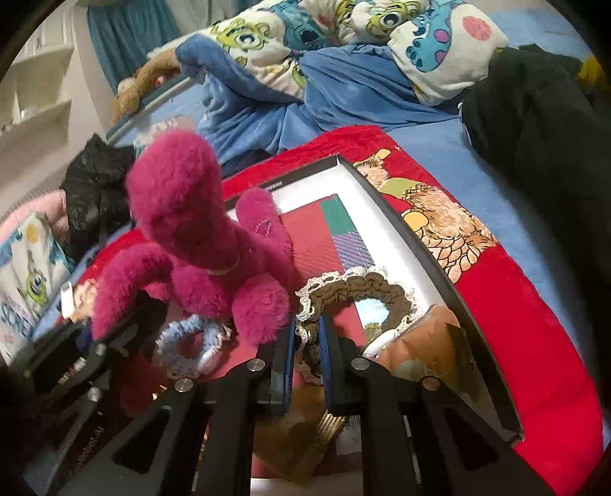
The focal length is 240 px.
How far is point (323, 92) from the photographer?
52.8cm

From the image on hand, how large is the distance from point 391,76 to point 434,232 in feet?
1.85

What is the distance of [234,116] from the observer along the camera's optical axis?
0.59 meters

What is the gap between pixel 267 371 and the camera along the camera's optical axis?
3.09 inches

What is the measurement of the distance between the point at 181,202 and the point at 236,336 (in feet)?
0.38

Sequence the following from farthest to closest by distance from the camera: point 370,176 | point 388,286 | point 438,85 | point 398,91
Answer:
point 398,91
point 438,85
point 370,176
point 388,286

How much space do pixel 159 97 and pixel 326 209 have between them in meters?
1.23

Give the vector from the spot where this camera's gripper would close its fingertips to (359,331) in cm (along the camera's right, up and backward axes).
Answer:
(3.1, -0.6, -0.2)

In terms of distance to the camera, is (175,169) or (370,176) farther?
(370,176)

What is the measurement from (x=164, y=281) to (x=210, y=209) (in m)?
0.06

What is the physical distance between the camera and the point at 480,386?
6.7 cm

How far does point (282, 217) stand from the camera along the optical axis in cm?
27.3

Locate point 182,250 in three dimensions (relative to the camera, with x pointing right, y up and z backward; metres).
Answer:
(-0.051, 0.004, -0.089)

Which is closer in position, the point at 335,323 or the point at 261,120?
the point at 335,323

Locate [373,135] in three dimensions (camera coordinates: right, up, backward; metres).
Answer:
(0.135, 0.241, -0.400)

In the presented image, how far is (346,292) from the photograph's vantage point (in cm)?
14.5

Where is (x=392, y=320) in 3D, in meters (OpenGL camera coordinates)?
(0.050, -0.035, -0.124)

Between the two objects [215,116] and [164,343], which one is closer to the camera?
[164,343]

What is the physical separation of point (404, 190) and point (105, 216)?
104.8cm

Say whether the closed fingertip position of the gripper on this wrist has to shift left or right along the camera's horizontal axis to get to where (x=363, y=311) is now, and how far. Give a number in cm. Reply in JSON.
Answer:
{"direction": "right", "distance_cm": 3.6}

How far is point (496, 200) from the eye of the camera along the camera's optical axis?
18.7 centimetres

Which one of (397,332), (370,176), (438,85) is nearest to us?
(397,332)

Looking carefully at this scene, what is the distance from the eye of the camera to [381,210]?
0.18 m

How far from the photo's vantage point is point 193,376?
136mm

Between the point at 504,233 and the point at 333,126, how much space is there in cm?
49.4

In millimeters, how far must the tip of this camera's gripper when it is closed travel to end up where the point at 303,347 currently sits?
19

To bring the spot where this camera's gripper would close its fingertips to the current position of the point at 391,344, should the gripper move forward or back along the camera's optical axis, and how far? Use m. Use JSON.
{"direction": "back", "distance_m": 0.036}
